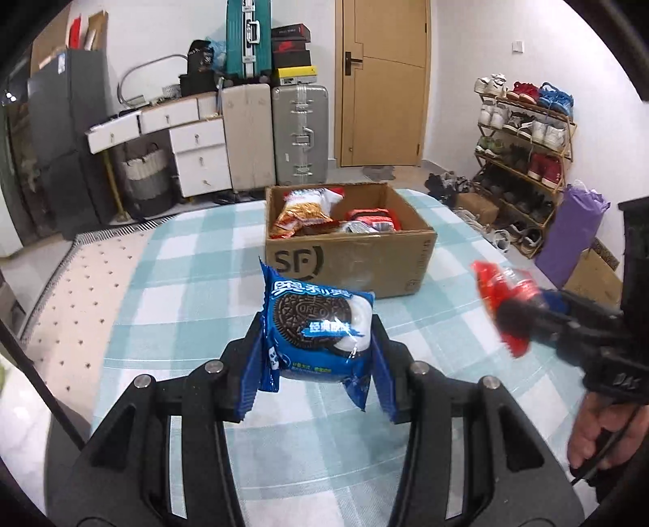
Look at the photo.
Looking at this photo, what's the depth of the blue Oreo packet seen at (319, 324)? Tell me briefly.
Answer:
It's roughly 113 mm from the lens.
Estimate the distance that separates the blue Oreo packet seen at (319, 324) and the cardboard box seen at (365, 260). Tell me briefly.
Answer:
It's about 186 mm.
How far into the scene is the checked tablecloth seen at (183, 260), counting from the camera? Tell me briefly.
Answer:
I'd say 410 mm.
